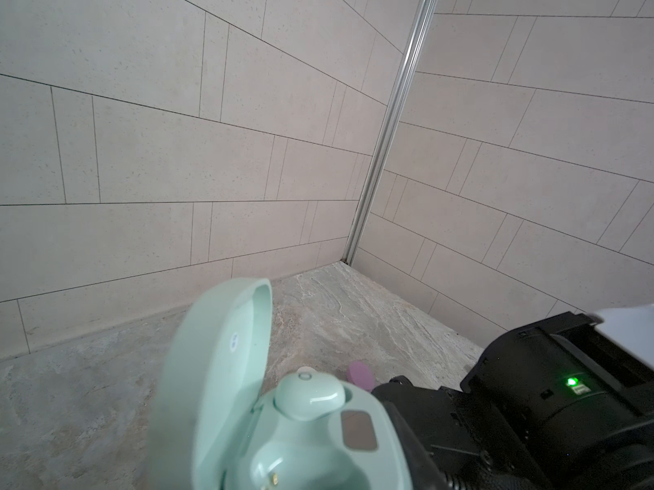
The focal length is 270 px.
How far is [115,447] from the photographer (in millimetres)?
287

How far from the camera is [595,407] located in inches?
5.37

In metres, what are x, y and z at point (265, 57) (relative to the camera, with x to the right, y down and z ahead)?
(-0.110, -0.307, 0.491)

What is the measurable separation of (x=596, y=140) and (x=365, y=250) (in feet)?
2.02

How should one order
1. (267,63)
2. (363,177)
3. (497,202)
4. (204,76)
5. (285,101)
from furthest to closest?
(363,177)
(497,202)
(285,101)
(267,63)
(204,76)

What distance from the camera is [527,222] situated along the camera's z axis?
671mm

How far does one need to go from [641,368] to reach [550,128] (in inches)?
25.93

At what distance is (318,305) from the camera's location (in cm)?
67.7

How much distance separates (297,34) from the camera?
0.52m

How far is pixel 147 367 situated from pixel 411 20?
0.93m

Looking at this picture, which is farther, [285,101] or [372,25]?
[372,25]

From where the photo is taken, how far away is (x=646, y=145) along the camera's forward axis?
543 mm

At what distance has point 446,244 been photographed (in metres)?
0.80

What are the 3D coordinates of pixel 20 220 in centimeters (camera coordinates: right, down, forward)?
(-38.4, -2.9, 33.5)

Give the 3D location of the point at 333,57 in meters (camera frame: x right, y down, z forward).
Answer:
(0.013, -0.374, 0.600)

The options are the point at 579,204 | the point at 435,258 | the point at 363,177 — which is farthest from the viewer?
the point at 363,177

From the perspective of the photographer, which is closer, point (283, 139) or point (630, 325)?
point (630, 325)

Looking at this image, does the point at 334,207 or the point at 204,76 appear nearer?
the point at 204,76

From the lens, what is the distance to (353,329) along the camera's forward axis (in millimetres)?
627

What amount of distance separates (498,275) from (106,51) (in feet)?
2.85

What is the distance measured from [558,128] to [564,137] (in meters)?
0.02

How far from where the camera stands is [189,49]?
0.40m

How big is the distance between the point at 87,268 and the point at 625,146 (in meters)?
0.99
